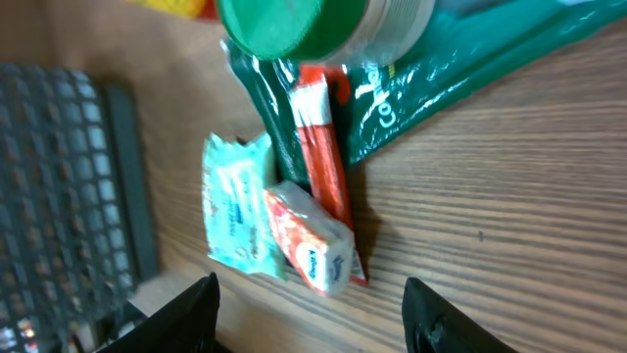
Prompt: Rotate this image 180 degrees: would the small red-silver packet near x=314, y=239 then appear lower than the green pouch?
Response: No

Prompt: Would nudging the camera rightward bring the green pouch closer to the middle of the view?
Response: Yes

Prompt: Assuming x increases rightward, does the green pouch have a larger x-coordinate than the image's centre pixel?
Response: Yes

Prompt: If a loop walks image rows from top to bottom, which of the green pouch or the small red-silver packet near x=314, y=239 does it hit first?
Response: The green pouch

